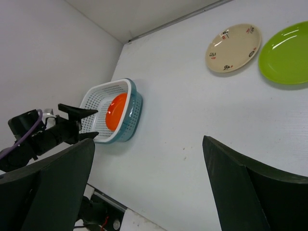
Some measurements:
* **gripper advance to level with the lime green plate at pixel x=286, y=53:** 29 centimeters
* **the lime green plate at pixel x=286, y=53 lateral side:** Right
